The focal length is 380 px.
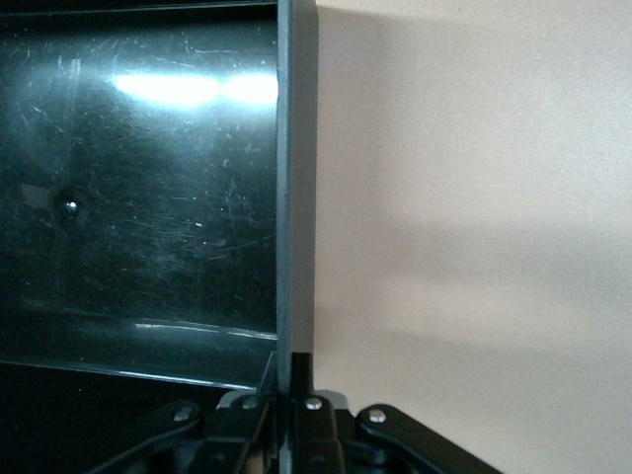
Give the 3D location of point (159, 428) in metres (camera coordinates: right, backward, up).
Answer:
(-0.044, -0.105, -0.053)

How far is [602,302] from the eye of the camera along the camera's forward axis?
0.681 feet

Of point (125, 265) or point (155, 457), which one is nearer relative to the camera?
point (155, 457)

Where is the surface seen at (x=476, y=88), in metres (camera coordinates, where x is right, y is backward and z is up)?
(0.081, -0.194, 0.077)

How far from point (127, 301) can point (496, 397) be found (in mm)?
232

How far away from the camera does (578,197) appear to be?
0.650ft

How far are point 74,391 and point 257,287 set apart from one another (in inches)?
4.95

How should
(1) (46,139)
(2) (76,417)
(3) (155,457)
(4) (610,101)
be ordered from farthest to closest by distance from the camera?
(1) (46,139), (2) (76,417), (4) (610,101), (3) (155,457)

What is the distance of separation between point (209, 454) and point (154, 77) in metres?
0.199

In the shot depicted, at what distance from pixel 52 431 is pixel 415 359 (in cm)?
20.2

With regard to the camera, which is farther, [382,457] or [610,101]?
[610,101]

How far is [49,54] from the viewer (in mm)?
220

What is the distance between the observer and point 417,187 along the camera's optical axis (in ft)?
0.686

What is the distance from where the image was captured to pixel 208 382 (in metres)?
0.231

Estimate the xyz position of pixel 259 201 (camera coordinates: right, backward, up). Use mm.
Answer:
(-33, -214, 20)

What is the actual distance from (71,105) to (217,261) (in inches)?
4.96

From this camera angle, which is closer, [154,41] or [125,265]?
[154,41]

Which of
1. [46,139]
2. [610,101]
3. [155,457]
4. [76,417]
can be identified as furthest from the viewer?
[46,139]

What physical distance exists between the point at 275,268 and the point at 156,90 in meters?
0.120

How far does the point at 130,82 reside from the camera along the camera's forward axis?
215 millimetres

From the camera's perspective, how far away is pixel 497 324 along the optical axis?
219 millimetres

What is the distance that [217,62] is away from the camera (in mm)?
206

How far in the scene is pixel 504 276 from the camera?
212 mm
